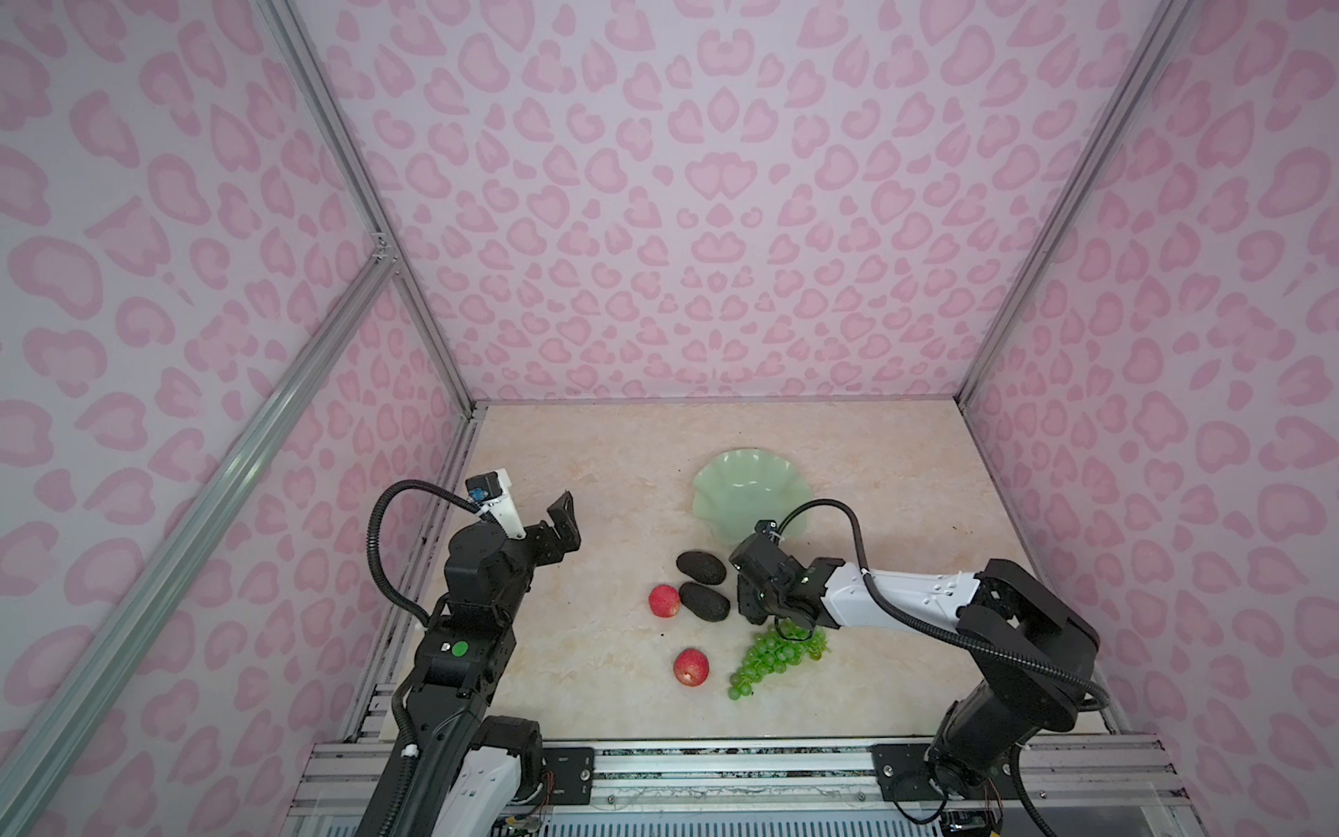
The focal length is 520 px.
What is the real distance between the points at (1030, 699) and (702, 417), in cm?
84.4
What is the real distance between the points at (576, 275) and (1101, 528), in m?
1.043
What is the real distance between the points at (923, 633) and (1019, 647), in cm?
8.2
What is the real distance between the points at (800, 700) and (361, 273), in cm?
101.5
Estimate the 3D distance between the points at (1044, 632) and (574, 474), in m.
0.853
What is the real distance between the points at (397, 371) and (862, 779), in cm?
105.8
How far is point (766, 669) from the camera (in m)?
0.823
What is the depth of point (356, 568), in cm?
88.7
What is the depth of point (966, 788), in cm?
65.3
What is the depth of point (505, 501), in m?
0.647
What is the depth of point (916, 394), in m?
1.262
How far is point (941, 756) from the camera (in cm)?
66.2
